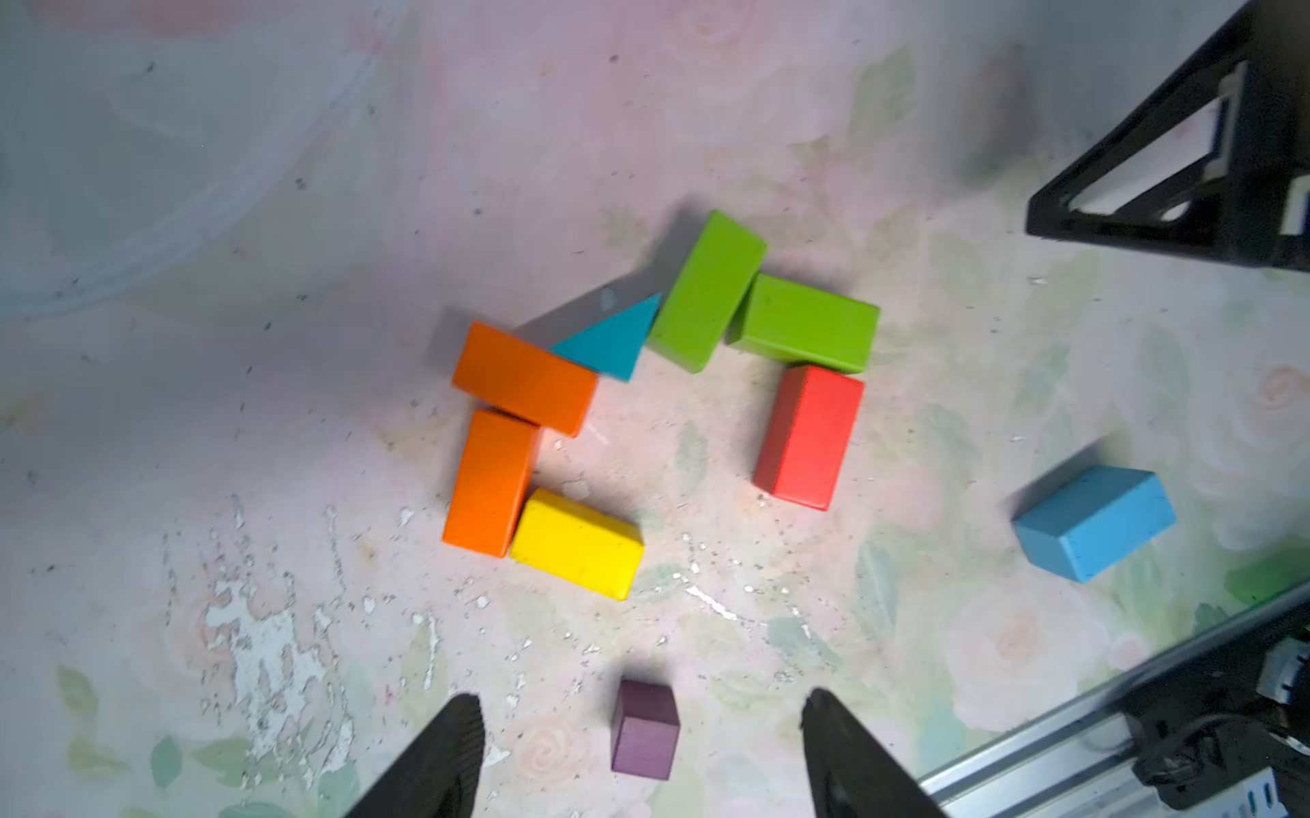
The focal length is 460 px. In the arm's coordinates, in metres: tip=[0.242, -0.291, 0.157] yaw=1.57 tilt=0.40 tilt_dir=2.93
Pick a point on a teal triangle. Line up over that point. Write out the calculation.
Teal triangle: at (610, 343)
Going straight down, the gripper lands at: (621, 507)
Gap right in the image ≈ -0.005 m
Gap up in the image ≈ 0.076 m
Image right, in the arm's axes = (cos(yaw), sin(yaw)) = (cos(1.57), sin(1.57)) = (0.001, 1.000)
Image up, in the arm's axes = (-sin(yaw), cos(yaw)) = (-1.000, 0.001)
Move = gap right × image right + gap up × image up = -0.005 × (0.001, 1.000) + 0.076 × (-1.000, 0.001) = (-0.076, -0.005) m
Goal = tip + move = (0.242, -0.291) + (-0.076, -0.005) = (0.166, -0.296) m
Distance to move = √((-0.076)² + (-0.005)²) = 0.076 m
Lined up to begin with (within 0.02 m)? 0.076 ≥ 0.02, so no
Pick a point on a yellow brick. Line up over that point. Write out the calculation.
Yellow brick: at (575, 544)
Going straight down, the gripper lands at: (621, 507)
Gap right in the image ≈ -0.022 m
Gap up in the image ≈ -0.009 m
Image right, in the arm's axes = (cos(yaw), sin(yaw)) = (cos(1.57), sin(1.57)) = (0.001, 1.000)
Image up, in the arm's axes = (-sin(yaw), cos(yaw)) = (-1.000, 0.001)
Move = gap right × image right + gap up × image up = -0.022 × (0.001, 1.000) + (-0.009) × (-1.000, 0.001) = (0.009, -0.022) m
Goal = tip + move = (0.242, -0.291) + (0.009, -0.022) = (0.251, -0.313) m
Distance to move = √(0.009² + (-0.022)²) = 0.024 m
Lined up to begin with (within 0.02 m)? 0.024 ≥ 0.02, so no
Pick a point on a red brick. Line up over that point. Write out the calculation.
Red brick: at (807, 437)
Going straight down, the gripper lands at: (621, 507)
Gap right in the image ≈ 0.085 m
Gap up in the image ≈ 0.036 m
Image right, in the arm's axes = (cos(yaw), sin(yaw)) = (cos(1.57), sin(1.57)) = (0.001, 1.000)
Image up, in the arm's axes = (-sin(yaw), cos(yaw)) = (-1.000, 0.001)
Move = gap right × image right + gap up × image up = 0.085 × (0.001, 1.000) + 0.036 × (-1.000, 0.001) = (-0.036, 0.085) m
Goal = tip + move = (0.242, -0.291) + (-0.036, 0.085) = (0.206, -0.206) m
Distance to move = √((-0.036)² + 0.085²) = 0.092 m
Lined up to begin with (within 0.02 m)? 0.092 ≥ 0.02, so no
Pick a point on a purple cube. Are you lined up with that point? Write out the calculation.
Purple cube: at (643, 730)
Going straight down, the gripper lands at: (621, 507)
Gap right in the image ≈ 0.008 m
Gap up in the image ≈ -0.094 m
Image right, in the arm's axes = (cos(yaw), sin(yaw)) = (cos(1.57), sin(1.57)) = (0.001, 1.000)
Image up, in the arm's axes = (-sin(yaw), cos(yaw)) = (-1.000, 0.001)
Move = gap right × image right + gap up × image up = 0.008 × (0.001, 1.000) + (-0.094) × (-1.000, 0.001) = (0.094, 0.008) m
Goal = tip + move = (0.242, -0.291) + (0.094, 0.008) = (0.336, -0.283) m
Distance to move = √(0.094² + 0.008²) = 0.094 m
Lined up (within 0.02 m)? 0.094 ≥ 0.02, so no
